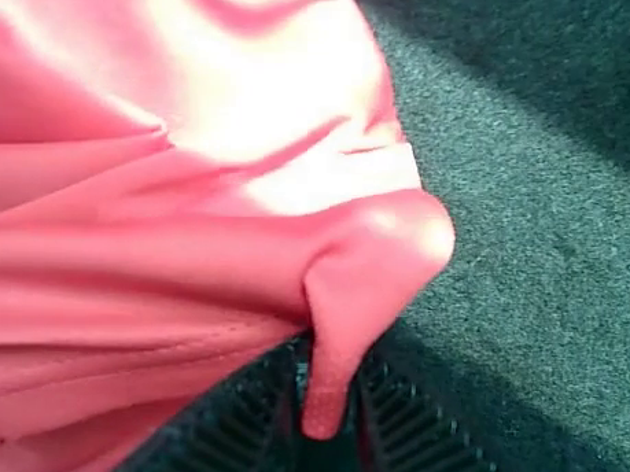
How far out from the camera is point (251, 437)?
0.101 meters

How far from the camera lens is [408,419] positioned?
4.14 inches

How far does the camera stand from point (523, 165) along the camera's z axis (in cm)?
21.2

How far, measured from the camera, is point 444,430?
10.1 cm

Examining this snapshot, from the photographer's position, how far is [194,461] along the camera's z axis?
0.095m

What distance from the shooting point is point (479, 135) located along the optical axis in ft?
0.700

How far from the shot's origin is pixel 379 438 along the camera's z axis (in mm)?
101
